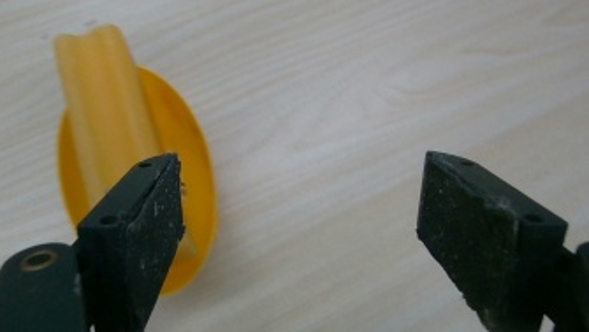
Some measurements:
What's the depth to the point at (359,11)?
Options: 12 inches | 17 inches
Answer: 12 inches
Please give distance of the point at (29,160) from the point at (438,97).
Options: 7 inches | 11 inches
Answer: 11 inches
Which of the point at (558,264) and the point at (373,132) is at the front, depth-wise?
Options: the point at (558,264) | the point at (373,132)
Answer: the point at (558,264)
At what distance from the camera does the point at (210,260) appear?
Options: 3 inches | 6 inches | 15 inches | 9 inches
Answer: 9 inches
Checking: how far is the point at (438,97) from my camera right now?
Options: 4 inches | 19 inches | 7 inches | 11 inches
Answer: 11 inches
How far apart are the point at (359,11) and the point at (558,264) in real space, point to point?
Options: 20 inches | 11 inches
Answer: 11 inches
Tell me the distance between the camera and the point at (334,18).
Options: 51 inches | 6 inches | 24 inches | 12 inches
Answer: 12 inches
